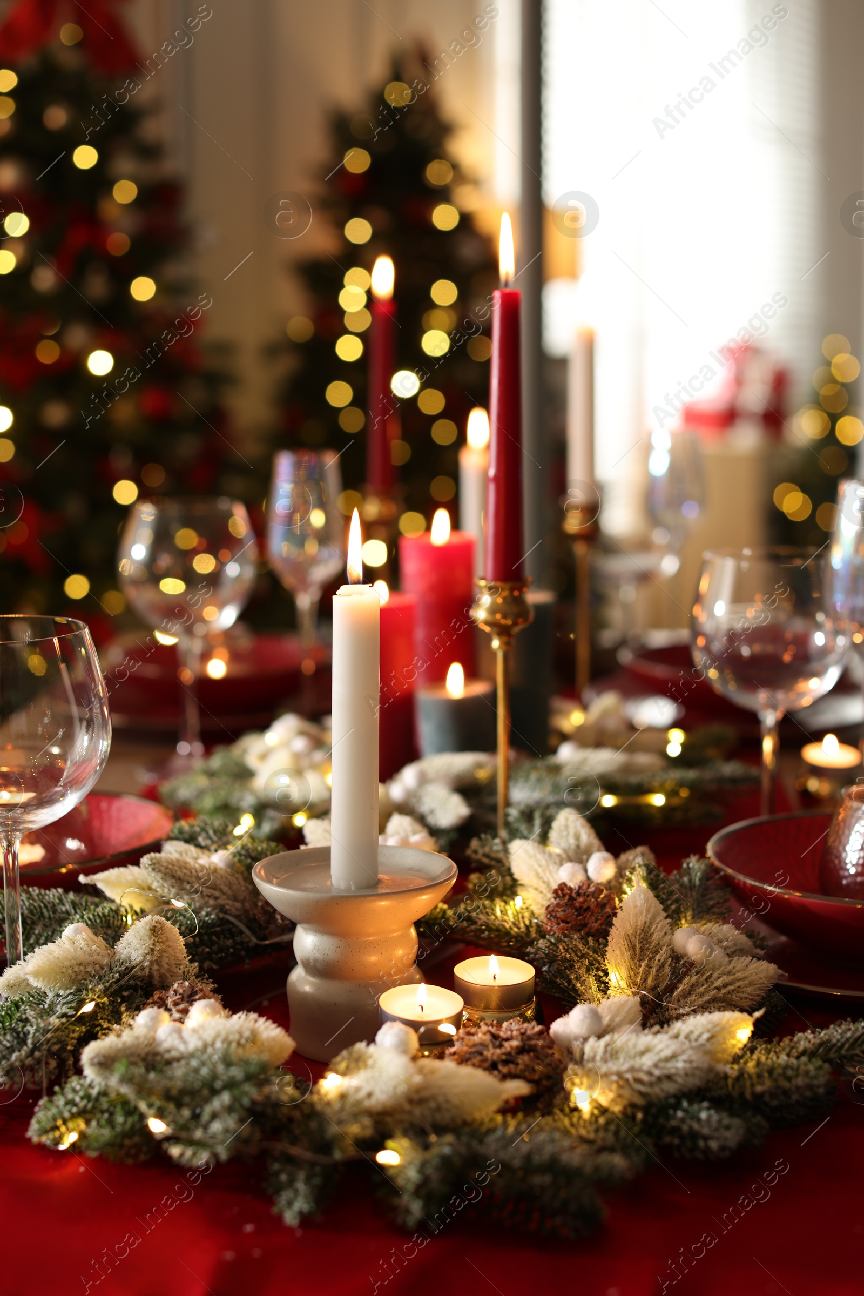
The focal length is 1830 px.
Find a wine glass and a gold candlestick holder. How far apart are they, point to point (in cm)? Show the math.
Wine glass: at (767, 637), depth ≈ 116.5 cm
Gold candlestick holder: at (503, 626), depth ≈ 104.4 cm
Difference across the image ≈ 17.3 cm
Depth difference = 116.5 − 104.4 = 12.1 cm
Distance = √(difference across the image² + depth difference²) = √(17.3² + 12.1²) = 21.1 cm
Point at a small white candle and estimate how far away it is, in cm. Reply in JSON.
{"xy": [354, 726], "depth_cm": 88.4}
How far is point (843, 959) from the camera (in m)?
0.962
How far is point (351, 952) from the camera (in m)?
0.886
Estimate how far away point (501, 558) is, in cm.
104.4
